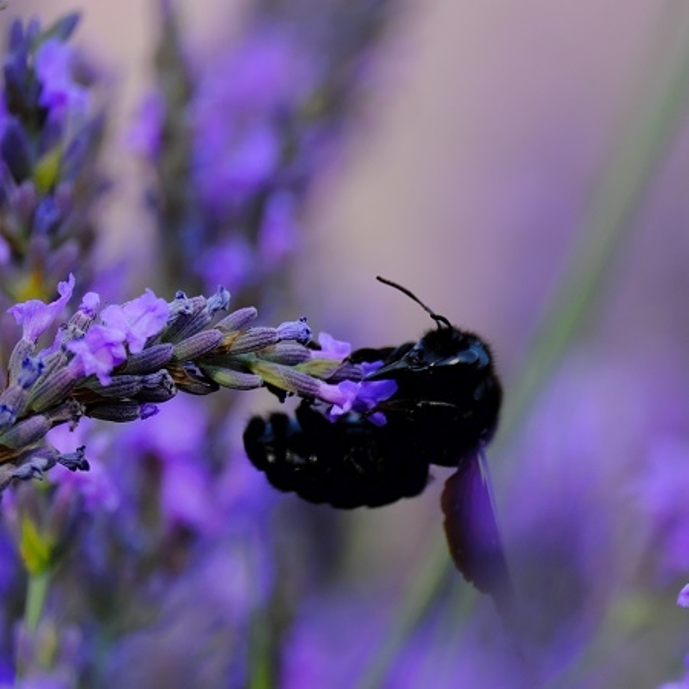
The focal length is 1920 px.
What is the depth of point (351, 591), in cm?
23.5
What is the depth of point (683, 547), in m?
0.19
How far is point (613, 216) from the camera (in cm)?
19.1
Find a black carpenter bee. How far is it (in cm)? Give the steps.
Pixel: (403, 443)
Endpoints: (253, 418), (483, 455)
Span in pixels = √((483 - 253)² + (455 - 418)²) = 233 px
Physical span ≈ 1.9 cm
Distance from the camera = focal length × physical span / span in pixels = 1920 × 1.9 / 233 = 15.7 cm
